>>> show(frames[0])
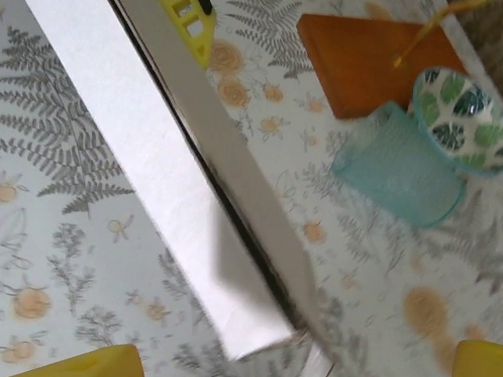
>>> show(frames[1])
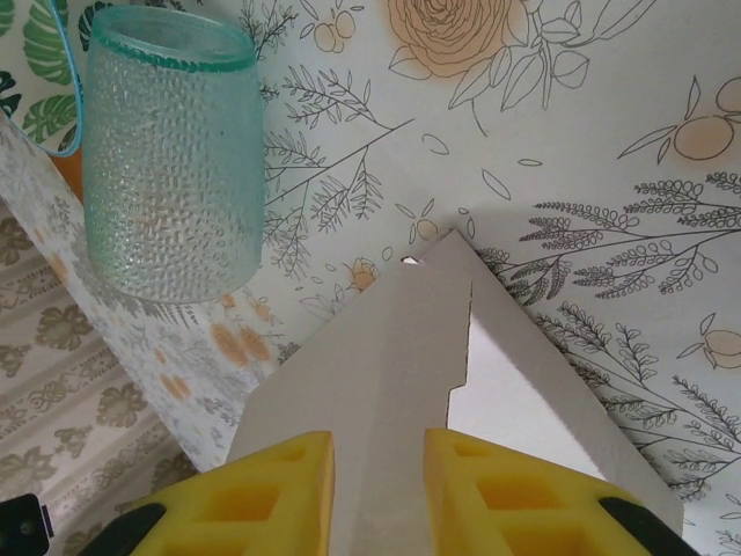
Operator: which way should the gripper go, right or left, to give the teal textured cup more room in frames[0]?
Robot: left
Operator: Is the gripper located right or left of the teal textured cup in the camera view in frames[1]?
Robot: right
